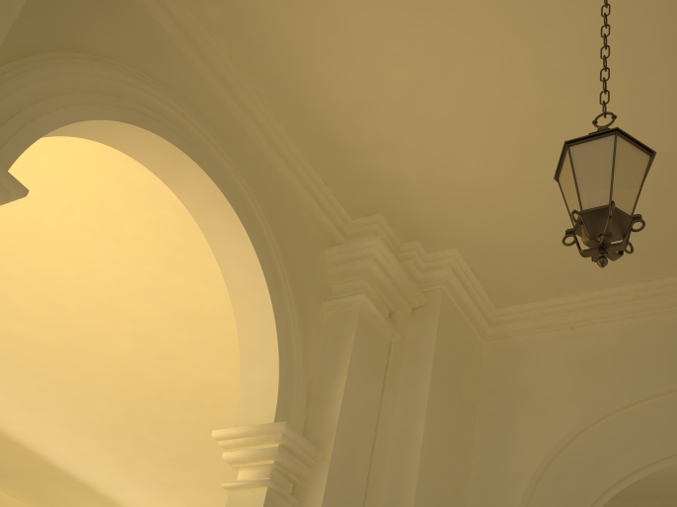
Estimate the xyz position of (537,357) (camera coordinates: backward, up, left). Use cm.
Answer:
(-826, -100, -191)

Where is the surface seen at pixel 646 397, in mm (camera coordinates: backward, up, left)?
(-7519, -1263, -2717)

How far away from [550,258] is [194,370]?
4.99 meters

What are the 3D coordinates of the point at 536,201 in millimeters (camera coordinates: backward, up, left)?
(-7396, 427, -1668)

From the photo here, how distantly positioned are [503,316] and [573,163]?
447 centimetres

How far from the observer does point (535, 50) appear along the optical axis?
626cm

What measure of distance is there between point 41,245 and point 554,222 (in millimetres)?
5333

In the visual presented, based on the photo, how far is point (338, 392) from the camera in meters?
6.83

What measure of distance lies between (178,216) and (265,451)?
3.11 metres

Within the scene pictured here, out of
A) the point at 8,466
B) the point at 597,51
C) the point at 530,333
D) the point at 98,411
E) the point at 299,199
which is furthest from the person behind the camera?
the point at 8,466

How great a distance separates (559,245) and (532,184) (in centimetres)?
79

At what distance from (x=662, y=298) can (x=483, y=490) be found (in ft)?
7.85

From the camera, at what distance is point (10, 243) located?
938cm

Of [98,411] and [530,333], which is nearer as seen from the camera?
[530,333]

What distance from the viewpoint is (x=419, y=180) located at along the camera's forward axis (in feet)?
24.4

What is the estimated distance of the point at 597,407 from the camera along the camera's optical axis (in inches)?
299

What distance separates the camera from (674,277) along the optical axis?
7.81 meters

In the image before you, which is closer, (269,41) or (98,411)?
(269,41)

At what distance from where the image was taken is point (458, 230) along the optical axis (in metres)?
7.84

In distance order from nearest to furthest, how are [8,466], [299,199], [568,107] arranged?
1. [568,107]
2. [299,199]
3. [8,466]

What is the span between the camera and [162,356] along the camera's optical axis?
10.8 m

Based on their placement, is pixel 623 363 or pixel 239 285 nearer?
pixel 239 285

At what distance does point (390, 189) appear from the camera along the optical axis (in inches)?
299
